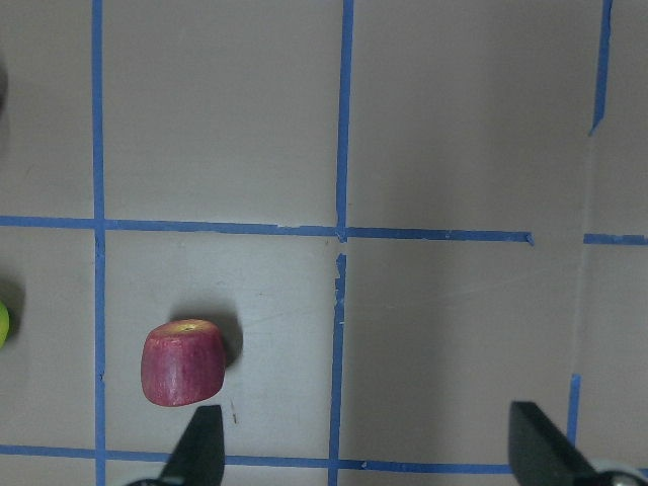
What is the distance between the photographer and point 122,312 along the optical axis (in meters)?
0.471

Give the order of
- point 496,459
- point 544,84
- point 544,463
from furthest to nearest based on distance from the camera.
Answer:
point 496,459
point 544,84
point 544,463

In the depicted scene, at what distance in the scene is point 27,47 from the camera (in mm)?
448

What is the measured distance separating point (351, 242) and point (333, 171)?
7.1 centimetres

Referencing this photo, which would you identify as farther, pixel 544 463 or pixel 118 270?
pixel 118 270

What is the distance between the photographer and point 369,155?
0.454 m

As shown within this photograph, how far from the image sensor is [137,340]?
47.4 centimetres

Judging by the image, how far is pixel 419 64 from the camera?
445 millimetres

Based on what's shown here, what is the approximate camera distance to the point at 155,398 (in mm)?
408

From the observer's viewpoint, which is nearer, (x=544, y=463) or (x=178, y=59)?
(x=544, y=463)

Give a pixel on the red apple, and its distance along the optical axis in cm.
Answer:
(183,362), 40.6 cm

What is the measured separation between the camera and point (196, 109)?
1.482ft

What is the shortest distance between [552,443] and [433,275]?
349mm

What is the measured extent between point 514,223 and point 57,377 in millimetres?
484

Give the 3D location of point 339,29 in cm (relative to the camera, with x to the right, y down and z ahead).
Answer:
(1.2, -20.3, 44.3)

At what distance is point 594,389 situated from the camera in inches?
18.55

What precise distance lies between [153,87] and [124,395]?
1.013 feet

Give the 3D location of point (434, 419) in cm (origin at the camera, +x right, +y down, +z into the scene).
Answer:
(11.0, 17.7, 47.6)
